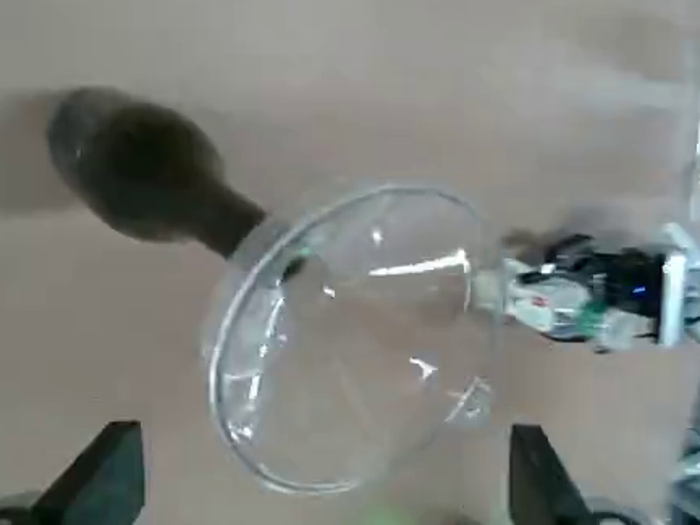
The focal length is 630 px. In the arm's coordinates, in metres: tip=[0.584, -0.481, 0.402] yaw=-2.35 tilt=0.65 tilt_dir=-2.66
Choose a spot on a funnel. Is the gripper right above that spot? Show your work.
Funnel: at (343, 336)
Going straight down, the gripper lands at: (248, 358)
Error right in the picture: about 0.036 m
Error up in the picture: about -0.004 m
Picture right, in the arm's axes = (cos(yaw), sin(yaw)) = (cos(-2.35), sin(-2.35)) = (-0.703, -0.711)
Picture up, in the arm's axes = (-sin(yaw), cos(yaw)) = (0.711, -0.703)
Move = error right * picture right + error up * picture up = 0.036 * (-0.703, -0.711) + (-0.004) * (0.711, -0.703) = (-0.028, -0.023) m
Goal = tip + move = (0.584, -0.481) + (-0.028, -0.023) = (0.556, -0.504) m
Length of the move = sqrt((-0.028)^2 + (-0.023)^2) = 0.036 m
Lined up (within 0.02 m)? 0.036 >= 0.02, so no
